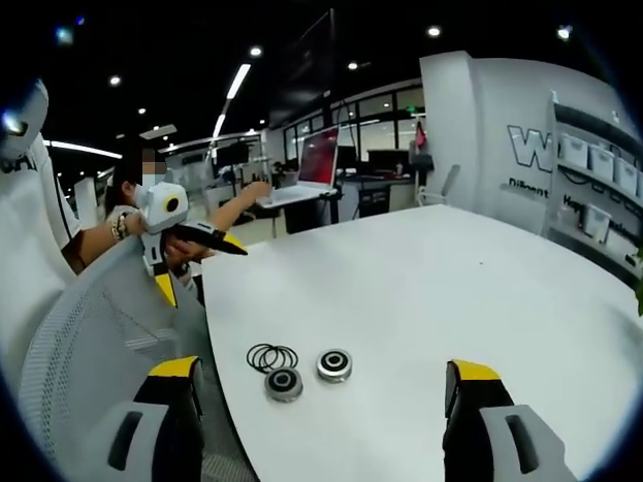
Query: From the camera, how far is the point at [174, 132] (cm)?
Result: 339.9cm
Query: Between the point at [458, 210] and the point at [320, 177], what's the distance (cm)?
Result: 73.5cm
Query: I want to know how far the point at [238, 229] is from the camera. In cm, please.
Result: 321.0cm
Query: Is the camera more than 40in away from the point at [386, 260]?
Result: nope
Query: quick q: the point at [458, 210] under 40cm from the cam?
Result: nope
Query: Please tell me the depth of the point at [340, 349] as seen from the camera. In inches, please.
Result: 9.4in
